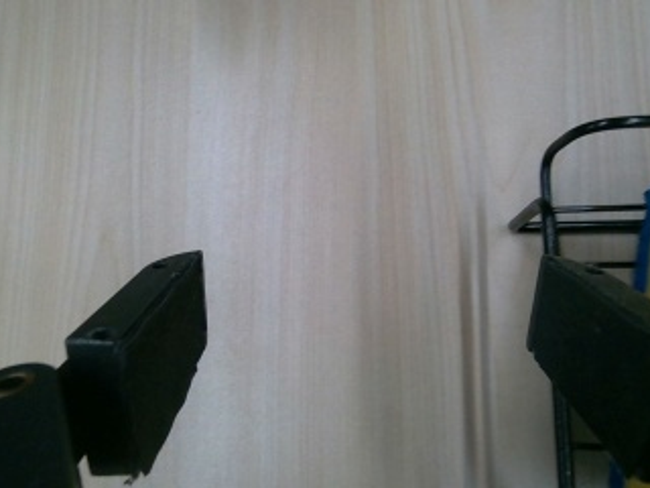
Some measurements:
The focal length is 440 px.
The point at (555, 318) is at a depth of 7.7 cm.
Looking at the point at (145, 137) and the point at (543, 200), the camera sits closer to the point at (543, 200).
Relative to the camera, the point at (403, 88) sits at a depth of 18.5 cm.
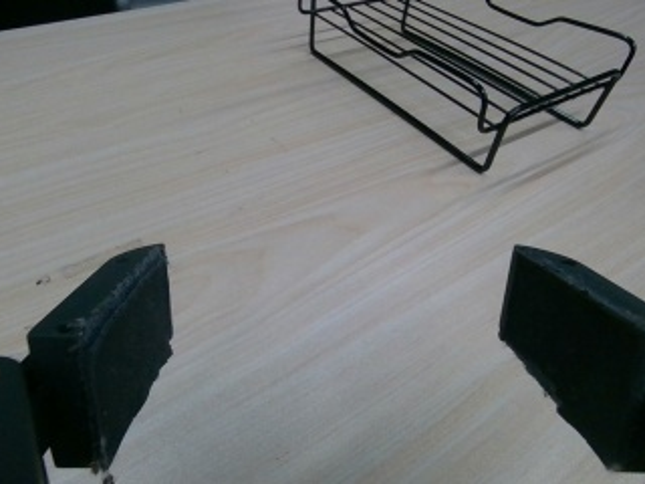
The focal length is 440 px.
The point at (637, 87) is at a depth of 37.3 cm.
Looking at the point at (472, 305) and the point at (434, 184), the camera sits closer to the point at (472, 305).
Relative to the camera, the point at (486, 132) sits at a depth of 28.6 cm.
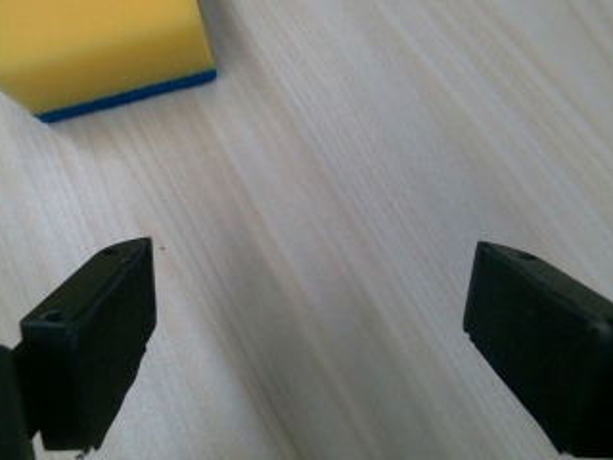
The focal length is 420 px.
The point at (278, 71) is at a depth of 15.8 cm.
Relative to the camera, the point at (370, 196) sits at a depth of 15.1 cm.
